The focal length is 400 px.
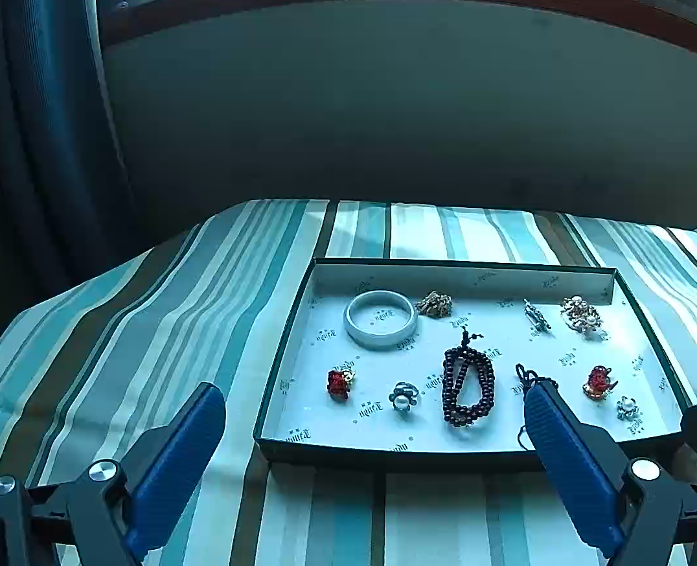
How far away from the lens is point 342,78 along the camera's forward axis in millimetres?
699

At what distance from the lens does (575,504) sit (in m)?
0.073

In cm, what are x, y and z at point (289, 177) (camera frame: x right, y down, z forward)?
(-12.9, -22.8, 84.3)

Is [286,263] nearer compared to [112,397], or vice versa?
[112,397]

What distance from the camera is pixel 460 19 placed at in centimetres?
60.0

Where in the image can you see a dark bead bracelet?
(467, 386)

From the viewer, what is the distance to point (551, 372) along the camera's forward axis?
1.020 ft

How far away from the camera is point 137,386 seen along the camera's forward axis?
32.6 cm

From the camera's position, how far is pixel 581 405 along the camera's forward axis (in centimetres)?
27.9

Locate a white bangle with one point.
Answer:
[379, 318]

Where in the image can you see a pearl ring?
(403, 397)

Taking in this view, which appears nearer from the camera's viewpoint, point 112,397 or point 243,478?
point 243,478

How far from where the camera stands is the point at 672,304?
0.365m

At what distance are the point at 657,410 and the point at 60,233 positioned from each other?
97.4cm

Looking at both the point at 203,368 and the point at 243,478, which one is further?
the point at 203,368

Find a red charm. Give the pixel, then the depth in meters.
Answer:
(339, 383), 0.308 meters

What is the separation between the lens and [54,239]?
0.651m

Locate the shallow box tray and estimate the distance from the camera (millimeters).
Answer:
(278,375), 304 millimeters

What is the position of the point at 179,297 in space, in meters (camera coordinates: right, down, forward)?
(-0.204, 0.018, 0.450)

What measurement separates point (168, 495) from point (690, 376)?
430 millimetres

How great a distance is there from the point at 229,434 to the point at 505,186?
0.746 metres

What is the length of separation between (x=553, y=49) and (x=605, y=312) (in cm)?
55.7
